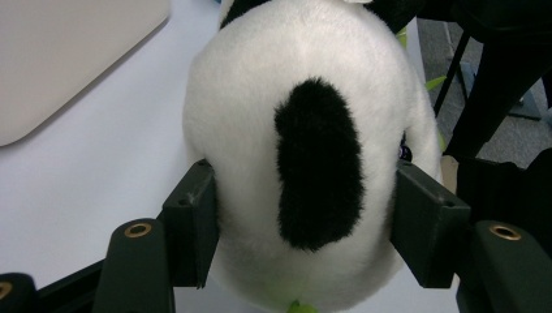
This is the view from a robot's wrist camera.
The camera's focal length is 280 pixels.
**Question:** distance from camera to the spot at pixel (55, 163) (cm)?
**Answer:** ~22.3 cm

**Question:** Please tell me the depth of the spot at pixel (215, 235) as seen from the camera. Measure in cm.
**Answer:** ~8.5 cm

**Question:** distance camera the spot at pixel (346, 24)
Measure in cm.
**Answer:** ~7.7 cm

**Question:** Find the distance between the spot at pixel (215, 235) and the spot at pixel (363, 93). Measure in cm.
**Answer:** ~5.9 cm

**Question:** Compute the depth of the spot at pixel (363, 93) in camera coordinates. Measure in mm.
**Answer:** ~73 mm

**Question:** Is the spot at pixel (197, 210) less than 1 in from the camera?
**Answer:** no

